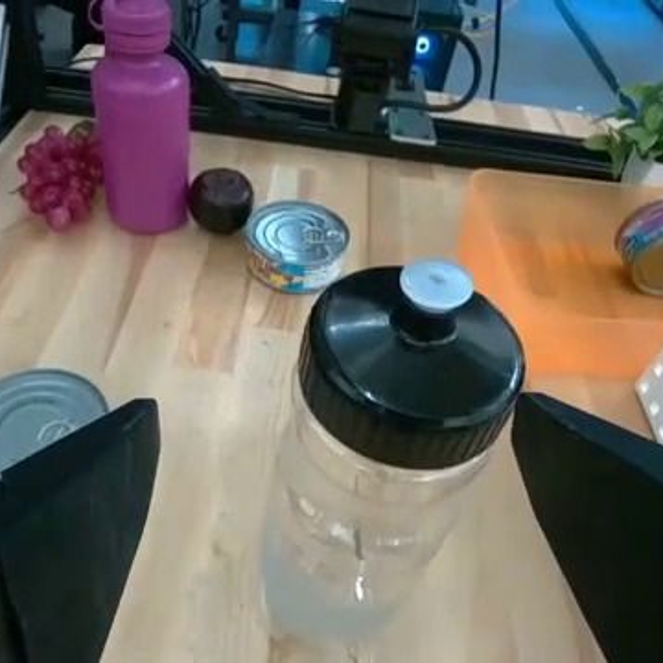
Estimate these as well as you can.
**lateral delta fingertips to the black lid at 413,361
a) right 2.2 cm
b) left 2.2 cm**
a

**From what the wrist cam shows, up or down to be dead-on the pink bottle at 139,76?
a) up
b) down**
a

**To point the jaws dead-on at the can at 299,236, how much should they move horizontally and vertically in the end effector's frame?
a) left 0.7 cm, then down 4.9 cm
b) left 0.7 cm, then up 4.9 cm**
a

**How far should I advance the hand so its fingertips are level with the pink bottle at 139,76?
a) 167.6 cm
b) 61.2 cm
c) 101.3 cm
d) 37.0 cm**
d

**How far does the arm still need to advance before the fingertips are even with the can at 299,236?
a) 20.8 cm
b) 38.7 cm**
b

